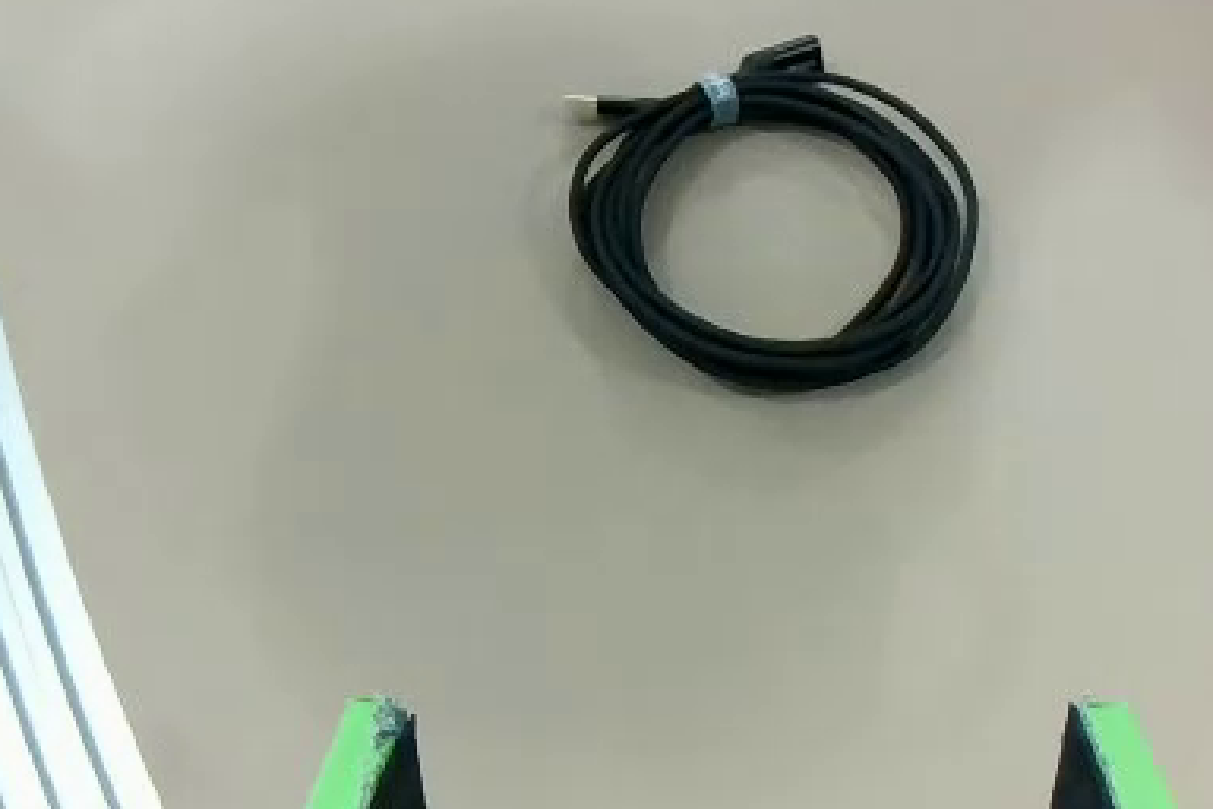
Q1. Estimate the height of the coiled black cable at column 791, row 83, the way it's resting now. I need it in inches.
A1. 0.6 inches

